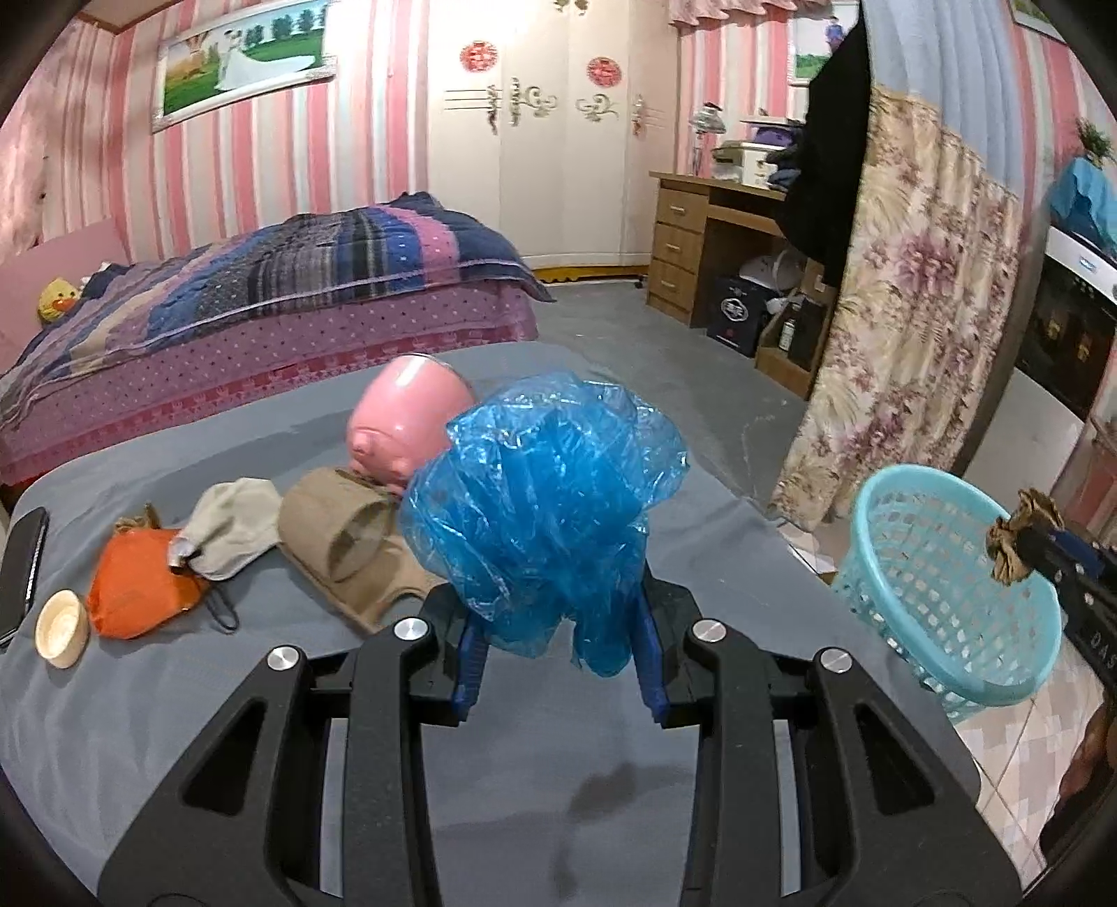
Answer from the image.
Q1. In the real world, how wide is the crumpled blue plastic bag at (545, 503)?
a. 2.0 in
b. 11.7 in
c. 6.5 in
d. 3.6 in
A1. a

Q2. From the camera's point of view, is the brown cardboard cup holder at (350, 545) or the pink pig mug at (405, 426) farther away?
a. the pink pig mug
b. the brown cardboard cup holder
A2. a

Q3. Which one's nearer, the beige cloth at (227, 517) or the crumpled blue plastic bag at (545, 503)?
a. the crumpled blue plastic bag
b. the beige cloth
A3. a

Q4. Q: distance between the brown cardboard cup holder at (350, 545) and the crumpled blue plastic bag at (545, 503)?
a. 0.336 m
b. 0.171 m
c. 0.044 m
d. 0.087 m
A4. b

